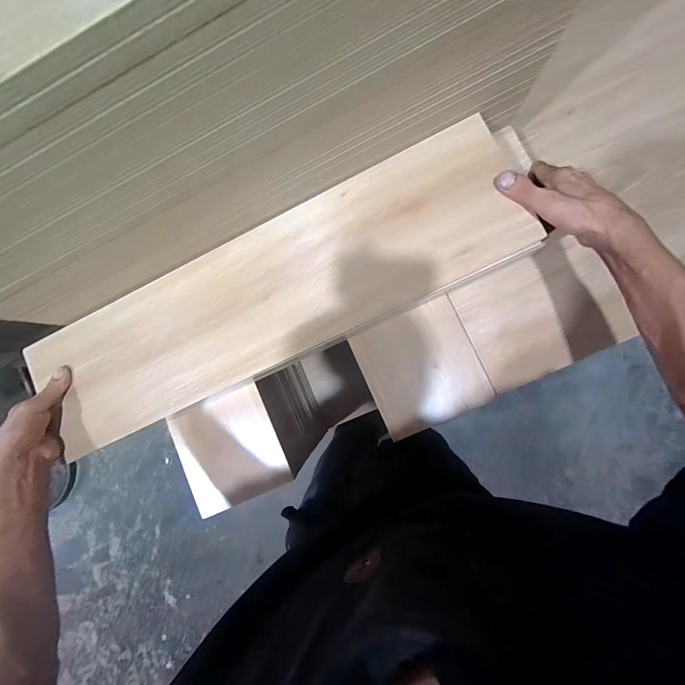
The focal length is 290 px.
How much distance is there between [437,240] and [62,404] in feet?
1.80

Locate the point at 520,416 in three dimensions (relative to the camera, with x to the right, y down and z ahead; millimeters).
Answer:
(810, 339, 1318)

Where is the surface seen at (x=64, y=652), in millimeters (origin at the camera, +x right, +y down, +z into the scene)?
(-1265, 1411, 1321)

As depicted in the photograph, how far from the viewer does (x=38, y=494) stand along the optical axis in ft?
1.13

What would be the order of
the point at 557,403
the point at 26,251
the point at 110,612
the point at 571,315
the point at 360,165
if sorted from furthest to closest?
the point at 110,612
the point at 557,403
the point at 571,315
the point at 360,165
the point at 26,251

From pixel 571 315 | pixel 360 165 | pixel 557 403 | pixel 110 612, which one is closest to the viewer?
pixel 360 165

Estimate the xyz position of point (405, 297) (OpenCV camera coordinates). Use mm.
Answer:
(78, -55, 357)

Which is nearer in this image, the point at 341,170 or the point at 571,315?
the point at 341,170

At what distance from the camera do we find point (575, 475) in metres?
1.24

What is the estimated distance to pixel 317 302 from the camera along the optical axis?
371mm

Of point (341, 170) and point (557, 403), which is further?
point (557, 403)

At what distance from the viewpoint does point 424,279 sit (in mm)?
353

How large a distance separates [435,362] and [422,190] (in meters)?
0.25

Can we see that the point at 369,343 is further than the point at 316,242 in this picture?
Yes

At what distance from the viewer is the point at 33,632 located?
28.7cm

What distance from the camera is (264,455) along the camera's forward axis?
0.48 meters

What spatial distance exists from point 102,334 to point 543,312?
2.147ft

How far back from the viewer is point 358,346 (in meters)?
0.48

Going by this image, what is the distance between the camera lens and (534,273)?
1.496 feet

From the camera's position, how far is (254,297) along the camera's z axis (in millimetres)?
378

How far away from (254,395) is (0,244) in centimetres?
33.7

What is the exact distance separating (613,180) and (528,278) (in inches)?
7.63

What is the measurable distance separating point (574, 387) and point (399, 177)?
1330 mm
